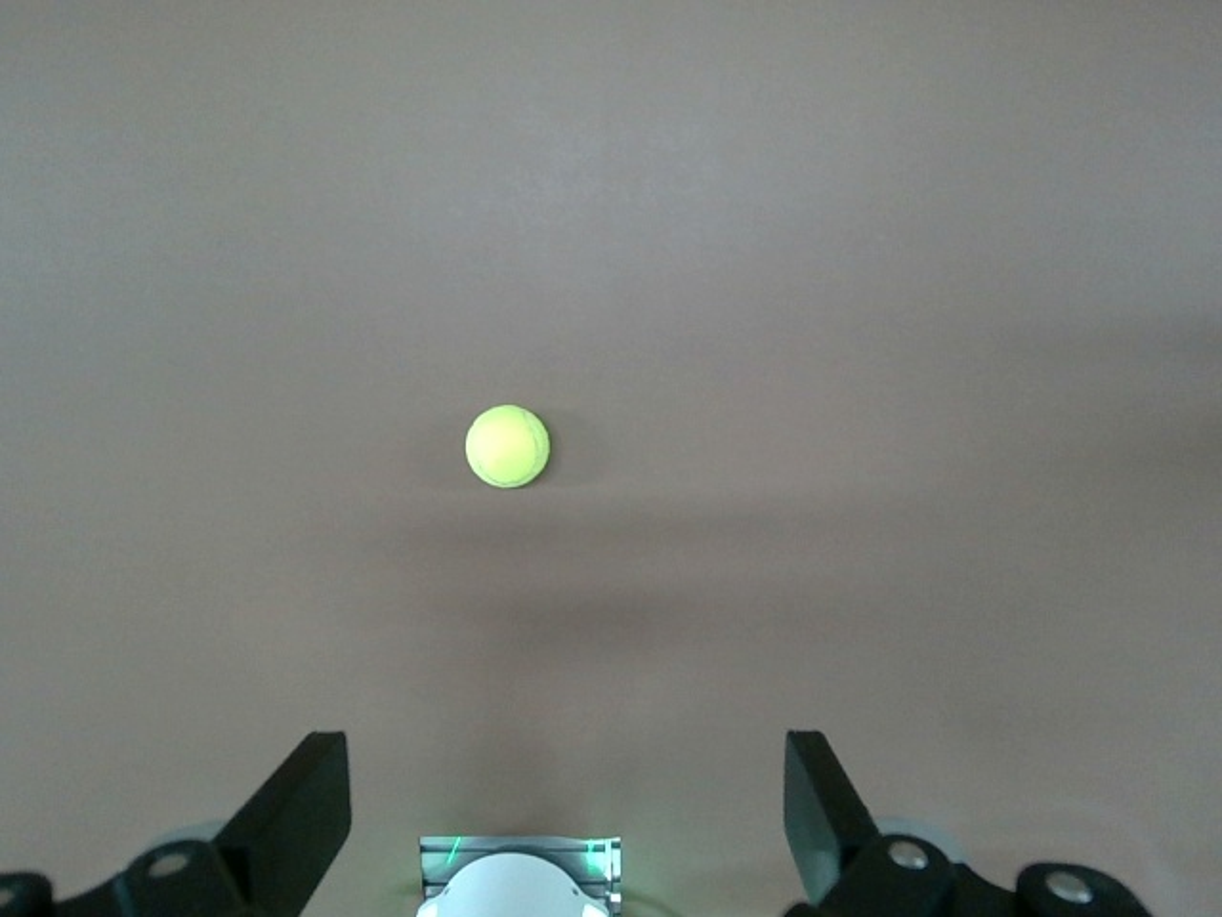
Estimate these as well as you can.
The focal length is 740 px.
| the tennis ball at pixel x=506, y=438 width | 6.5 cm |
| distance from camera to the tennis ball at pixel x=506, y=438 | 58.3 cm |
